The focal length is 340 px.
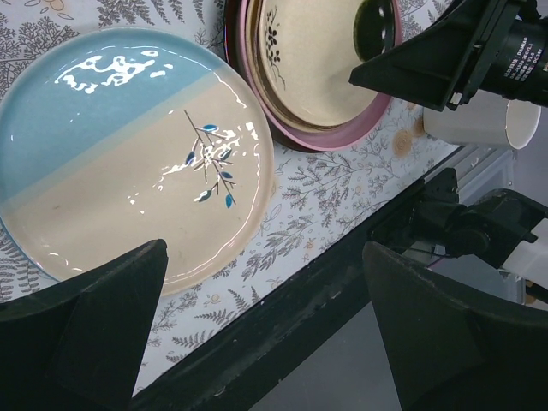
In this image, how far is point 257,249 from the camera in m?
0.364

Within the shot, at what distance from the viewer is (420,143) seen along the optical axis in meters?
0.475

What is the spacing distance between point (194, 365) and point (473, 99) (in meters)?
0.435

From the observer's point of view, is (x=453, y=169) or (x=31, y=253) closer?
(x=31, y=253)

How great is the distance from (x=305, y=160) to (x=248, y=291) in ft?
0.516

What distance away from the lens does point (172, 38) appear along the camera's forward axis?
0.798 feet

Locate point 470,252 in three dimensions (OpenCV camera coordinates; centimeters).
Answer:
(24.5, 5.2, 40.1)

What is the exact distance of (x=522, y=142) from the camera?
1.297 ft

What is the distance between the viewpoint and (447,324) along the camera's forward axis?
0.081m

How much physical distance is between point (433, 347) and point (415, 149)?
1.428 feet

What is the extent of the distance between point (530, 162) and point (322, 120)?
527 millimetres

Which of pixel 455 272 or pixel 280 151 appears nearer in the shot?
pixel 280 151

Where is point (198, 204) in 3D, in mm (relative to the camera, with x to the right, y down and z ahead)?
(-59, -4, 287)

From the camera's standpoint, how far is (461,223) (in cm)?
41.0

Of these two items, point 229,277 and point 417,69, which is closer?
point 417,69

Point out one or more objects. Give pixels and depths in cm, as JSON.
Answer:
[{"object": "white mug", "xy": [475, 120], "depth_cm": 39.5}]

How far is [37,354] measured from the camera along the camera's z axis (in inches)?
2.66

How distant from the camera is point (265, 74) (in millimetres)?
273
